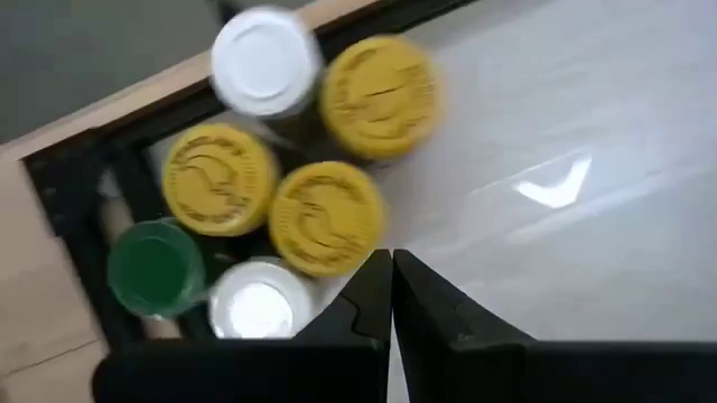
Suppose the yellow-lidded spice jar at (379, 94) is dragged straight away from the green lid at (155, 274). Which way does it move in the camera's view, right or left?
Right
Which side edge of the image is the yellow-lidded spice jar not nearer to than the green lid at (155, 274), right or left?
Left
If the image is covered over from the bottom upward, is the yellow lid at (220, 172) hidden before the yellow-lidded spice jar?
Yes
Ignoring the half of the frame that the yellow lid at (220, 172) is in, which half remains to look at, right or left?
Right
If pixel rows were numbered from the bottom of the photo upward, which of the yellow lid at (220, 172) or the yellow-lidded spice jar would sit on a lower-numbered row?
The yellow lid
